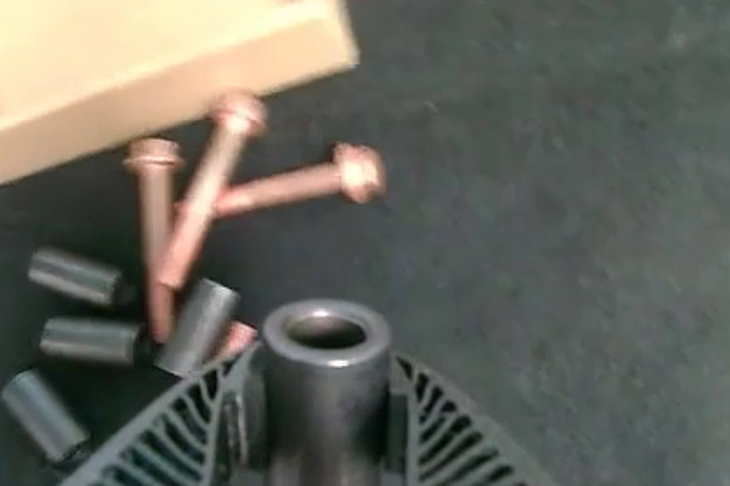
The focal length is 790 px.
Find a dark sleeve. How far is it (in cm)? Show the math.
Pixel: (324, 432)
Edge pixels: (270, 429), (384, 429)
Size in the image = 384 - 270 = 114 px
Real size ~ 1.9 cm
Distance from the camera = focal length * real size / size in the image = 790 * 1.9 / 114 = 13.2 cm
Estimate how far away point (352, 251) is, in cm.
28.4
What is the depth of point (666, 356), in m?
0.25
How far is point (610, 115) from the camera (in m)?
0.27
